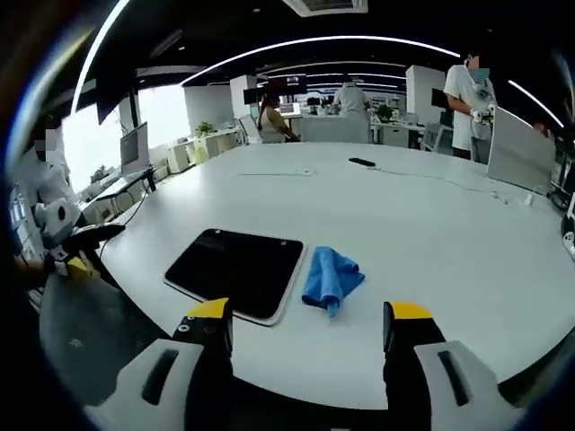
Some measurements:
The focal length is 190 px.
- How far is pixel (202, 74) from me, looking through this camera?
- 380.7 cm
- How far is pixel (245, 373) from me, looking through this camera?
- 14.8 cm
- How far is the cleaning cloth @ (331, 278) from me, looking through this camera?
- 22.6 cm
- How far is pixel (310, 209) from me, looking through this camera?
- 43.1 cm
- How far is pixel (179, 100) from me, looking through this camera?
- 375.7 cm
